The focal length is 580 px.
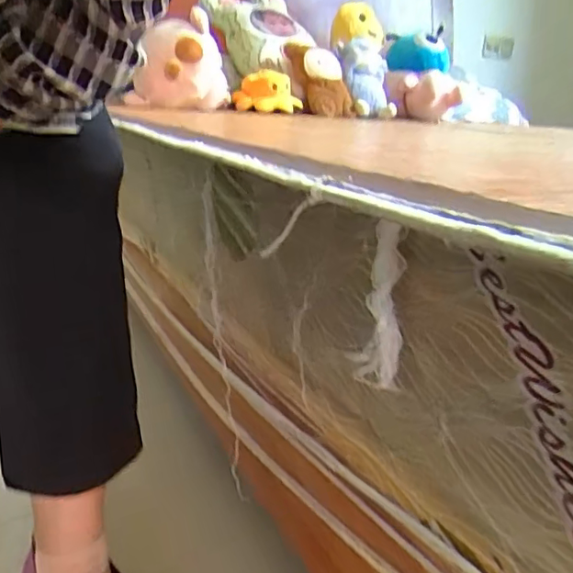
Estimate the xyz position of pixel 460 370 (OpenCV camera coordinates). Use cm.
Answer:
(8.0, 3.9, 26.5)

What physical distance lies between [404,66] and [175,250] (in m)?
1.36

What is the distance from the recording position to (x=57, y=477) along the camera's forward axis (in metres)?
0.47

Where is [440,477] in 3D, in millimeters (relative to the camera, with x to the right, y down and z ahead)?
(75, 94, 282)

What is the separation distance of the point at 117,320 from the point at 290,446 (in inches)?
6.65

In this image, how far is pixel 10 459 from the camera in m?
0.47

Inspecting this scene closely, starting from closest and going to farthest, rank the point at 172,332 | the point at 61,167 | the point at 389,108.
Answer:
the point at 61,167 < the point at 172,332 < the point at 389,108

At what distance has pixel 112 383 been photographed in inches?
18.55

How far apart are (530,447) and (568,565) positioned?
0.04m

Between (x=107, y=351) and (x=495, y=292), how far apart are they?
0.33 m

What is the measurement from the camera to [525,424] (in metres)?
0.23

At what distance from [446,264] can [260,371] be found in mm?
236

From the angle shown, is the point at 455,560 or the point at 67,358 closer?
the point at 455,560

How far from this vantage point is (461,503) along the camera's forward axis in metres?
0.27

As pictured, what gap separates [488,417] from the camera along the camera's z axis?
9.87 inches

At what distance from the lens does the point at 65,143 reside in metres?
0.40

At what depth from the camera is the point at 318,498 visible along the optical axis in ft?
1.27

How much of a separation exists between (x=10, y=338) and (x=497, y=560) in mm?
380

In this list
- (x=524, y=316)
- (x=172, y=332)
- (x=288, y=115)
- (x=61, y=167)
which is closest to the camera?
(x=524, y=316)

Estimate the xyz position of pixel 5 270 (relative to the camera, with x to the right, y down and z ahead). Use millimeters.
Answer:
(-215, -12, 441)

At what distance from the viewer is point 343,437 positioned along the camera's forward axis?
14.02 inches

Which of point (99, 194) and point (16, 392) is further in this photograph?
point (16, 392)

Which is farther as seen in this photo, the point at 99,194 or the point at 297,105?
the point at 297,105
